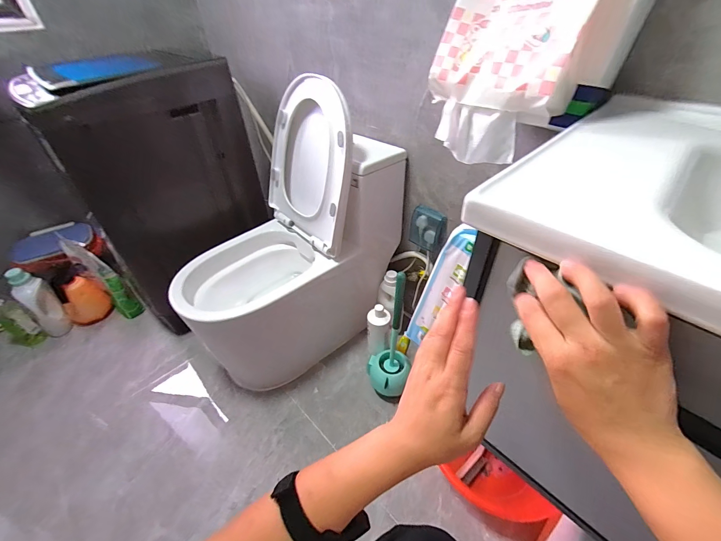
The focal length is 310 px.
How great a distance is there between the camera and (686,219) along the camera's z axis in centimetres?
41.6

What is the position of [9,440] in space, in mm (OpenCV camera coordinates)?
(-1130, 545, 1009)

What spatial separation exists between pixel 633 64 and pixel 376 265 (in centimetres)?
76.1

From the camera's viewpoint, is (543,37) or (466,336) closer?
(466,336)

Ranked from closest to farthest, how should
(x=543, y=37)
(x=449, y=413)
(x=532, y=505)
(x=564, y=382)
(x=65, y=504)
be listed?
(x=564, y=382)
(x=449, y=413)
(x=543, y=37)
(x=532, y=505)
(x=65, y=504)

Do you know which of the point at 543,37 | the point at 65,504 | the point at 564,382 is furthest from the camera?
the point at 65,504

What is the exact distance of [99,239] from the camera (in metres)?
1.221

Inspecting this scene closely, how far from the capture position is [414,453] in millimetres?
293

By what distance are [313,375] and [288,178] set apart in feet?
2.205

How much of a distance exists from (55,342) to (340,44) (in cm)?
150.4

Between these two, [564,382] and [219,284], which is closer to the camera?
[564,382]

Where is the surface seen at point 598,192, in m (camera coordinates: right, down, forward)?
(0.236, -0.078, 0.312)

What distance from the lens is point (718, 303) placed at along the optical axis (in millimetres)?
208

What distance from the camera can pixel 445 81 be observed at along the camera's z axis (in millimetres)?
517

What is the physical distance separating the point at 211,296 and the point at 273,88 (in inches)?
33.18

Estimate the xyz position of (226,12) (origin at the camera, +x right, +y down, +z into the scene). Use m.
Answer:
(-0.533, -1.026, 1.248)

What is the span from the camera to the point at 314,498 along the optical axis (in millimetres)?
296

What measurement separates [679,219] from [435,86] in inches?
15.75

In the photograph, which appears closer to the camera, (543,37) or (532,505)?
(543,37)

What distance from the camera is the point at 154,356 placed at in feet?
3.777

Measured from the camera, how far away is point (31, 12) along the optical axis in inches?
49.47

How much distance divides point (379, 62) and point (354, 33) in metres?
0.107

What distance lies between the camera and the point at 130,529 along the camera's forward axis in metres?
0.771
